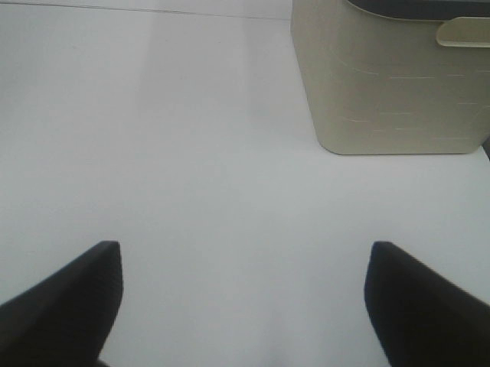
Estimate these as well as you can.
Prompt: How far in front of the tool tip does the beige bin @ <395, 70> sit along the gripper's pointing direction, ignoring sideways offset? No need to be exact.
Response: Approx. 29 centimeters.

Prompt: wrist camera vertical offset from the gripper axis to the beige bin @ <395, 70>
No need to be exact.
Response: Up 3 centimeters.

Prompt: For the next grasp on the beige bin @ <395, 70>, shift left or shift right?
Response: Right.

